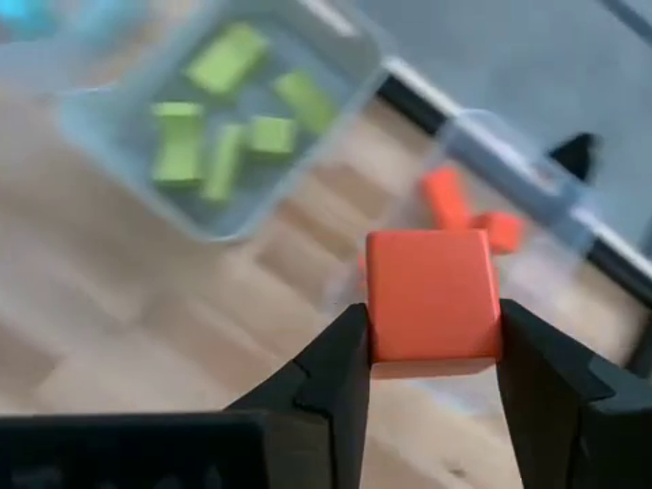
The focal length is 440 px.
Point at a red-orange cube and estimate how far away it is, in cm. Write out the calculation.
Location: (431, 295)
Endpoints: (367, 305), (498, 300)
Span in pixels = sqrt((498 - 367)**2 + (305 - 300)**2) = 131 px
True span ~ 3.0 cm
Distance = focal length * true span / span in pixels = 440 * 3.0 / 131 = 10.1 cm
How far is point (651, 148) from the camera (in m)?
1.493
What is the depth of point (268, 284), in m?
0.361
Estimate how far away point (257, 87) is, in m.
0.375
